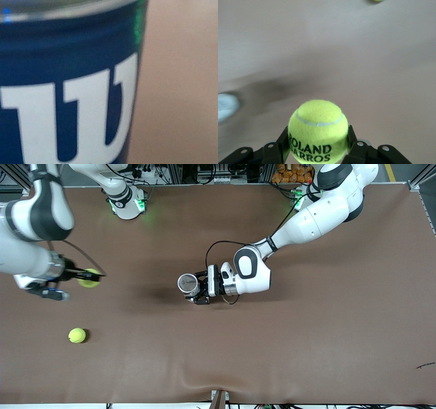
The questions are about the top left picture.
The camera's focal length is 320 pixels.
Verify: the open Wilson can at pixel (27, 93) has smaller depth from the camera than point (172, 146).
yes
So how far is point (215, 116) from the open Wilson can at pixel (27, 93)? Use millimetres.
463
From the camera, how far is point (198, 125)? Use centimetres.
46.6
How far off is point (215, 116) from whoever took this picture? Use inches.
19.4
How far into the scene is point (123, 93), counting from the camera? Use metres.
0.079
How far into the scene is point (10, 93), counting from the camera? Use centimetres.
6.2
